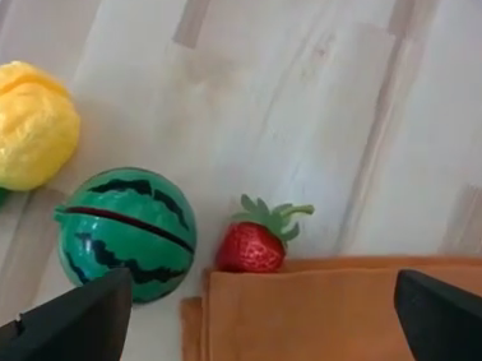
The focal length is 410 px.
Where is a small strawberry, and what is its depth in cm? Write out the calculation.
Position in the image: (251, 253)
Edge pixels: (232, 223), (286, 247)
Size in pixels = sqrt((286 - 232)^2 + (247 - 223)^2) = 59 px
Physical size: about 2.8 cm
Depth = focal length * physical size / size in pixels = 410 * 2.8 / 59 = 19.5 cm
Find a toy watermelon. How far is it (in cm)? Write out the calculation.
Position in the image: (126, 218)
Edge pixels: (57, 212), (194, 251)
Size in pixels = sqrt((194 - 57)^2 + (251 - 212)^2) = 142 px
Physical size: about 6.2 cm
Depth = focal length * physical size / size in pixels = 410 * 6.2 / 142 = 17.9 cm
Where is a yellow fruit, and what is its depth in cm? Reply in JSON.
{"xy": [18, 123], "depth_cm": 17.6}
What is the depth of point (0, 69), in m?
0.183
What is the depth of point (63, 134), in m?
0.190
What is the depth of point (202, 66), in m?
0.224
